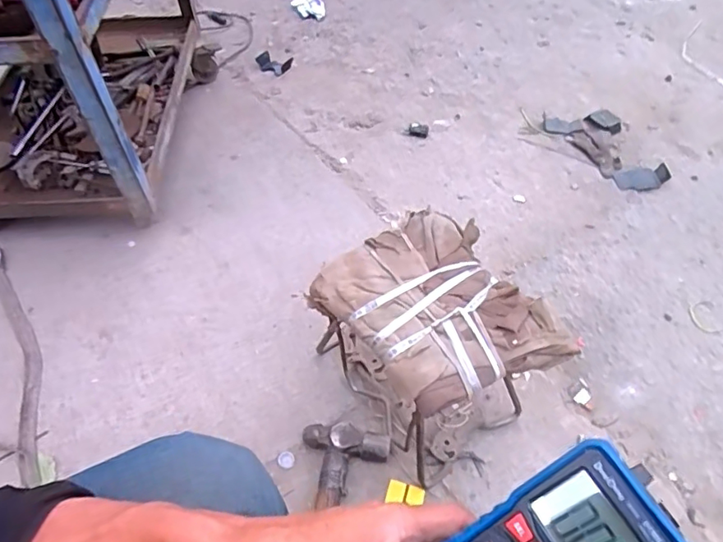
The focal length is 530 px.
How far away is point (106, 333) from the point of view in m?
0.878

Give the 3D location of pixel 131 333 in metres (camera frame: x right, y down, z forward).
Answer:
(-0.383, 0.105, 0.883)

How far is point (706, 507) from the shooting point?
2.297ft

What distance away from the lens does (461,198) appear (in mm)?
1097

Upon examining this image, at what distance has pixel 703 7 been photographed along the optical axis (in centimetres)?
159.8

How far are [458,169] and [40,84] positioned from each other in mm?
906

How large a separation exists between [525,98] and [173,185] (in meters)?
0.865

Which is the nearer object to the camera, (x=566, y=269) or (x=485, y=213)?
(x=566, y=269)

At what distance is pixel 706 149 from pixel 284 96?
98.0 cm

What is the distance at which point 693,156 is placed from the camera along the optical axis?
115.8 cm

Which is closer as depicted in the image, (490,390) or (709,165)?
(490,390)

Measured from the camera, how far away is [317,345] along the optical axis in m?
0.841

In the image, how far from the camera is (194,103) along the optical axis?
4.216 feet

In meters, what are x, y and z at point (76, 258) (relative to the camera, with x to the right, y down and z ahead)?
(-0.528, -0.024, 0.983)

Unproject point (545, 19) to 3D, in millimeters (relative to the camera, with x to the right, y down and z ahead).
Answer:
(542, -743, 1564)

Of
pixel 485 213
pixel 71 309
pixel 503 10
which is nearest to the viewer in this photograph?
pixel 71 309

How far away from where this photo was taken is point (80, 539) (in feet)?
0.879

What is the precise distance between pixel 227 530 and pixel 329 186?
0.887 m

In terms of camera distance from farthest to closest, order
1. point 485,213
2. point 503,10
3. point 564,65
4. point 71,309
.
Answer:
point 503,10 → point 564,65 → point 485,213 → point 71,309

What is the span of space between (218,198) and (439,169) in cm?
47.3

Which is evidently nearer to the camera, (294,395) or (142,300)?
(294,395)

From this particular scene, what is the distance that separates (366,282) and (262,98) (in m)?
0.819

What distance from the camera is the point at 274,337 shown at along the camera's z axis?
34.91 inches
